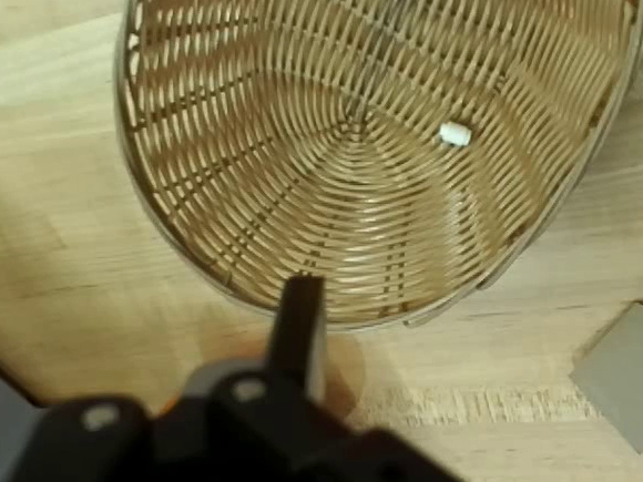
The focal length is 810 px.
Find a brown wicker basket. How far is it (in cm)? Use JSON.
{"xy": [302, 59], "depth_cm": 32.2}
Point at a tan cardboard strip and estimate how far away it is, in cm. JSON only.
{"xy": [642, 375], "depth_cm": 34.5}
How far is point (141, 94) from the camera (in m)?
0.298
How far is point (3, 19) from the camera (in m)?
0.355
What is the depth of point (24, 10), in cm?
35.0
